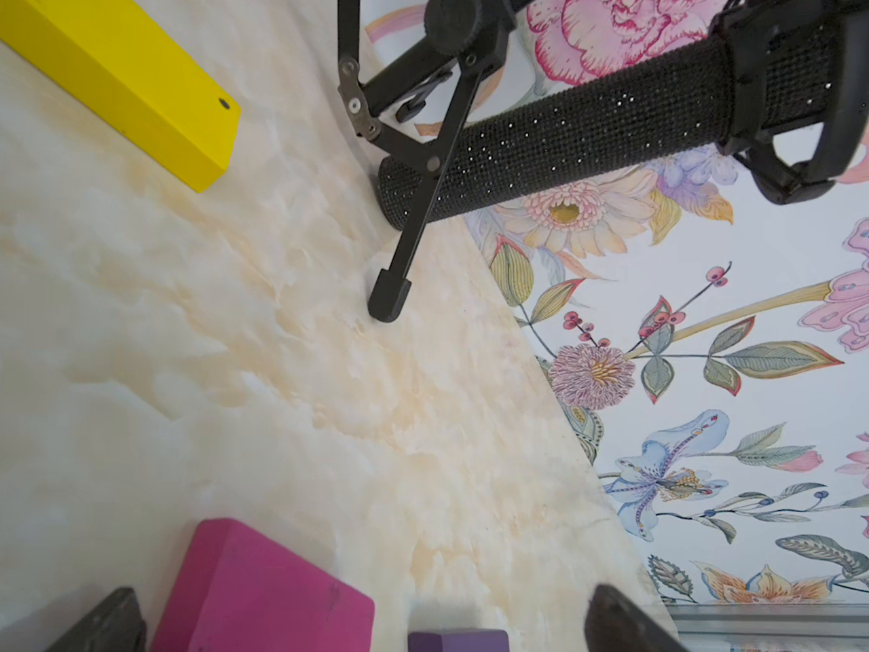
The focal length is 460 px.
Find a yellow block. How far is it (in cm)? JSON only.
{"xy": [67, 18], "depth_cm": 11.0}
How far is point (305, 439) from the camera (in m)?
0.16
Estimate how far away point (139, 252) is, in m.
0.12
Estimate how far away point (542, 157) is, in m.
0.21
